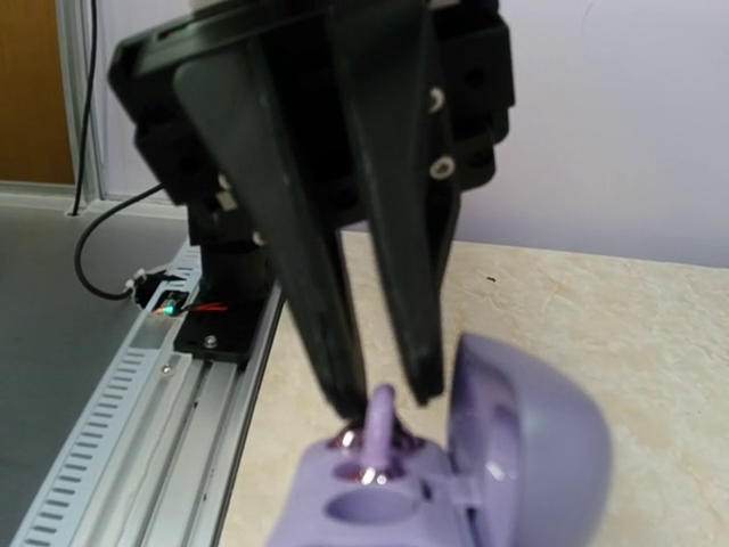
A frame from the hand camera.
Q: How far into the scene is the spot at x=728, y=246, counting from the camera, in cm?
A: That's 77.1 cm.
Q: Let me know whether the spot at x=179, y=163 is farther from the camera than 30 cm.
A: No.
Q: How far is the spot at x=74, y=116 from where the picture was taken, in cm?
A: Roughly 68.7 cm from the viewpoint.
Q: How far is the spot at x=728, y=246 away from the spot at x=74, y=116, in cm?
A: About 92.8 cm.
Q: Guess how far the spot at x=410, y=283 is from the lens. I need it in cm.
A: The depth is 9.5 cm.
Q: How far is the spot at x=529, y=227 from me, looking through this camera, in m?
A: 0.773 m or so.
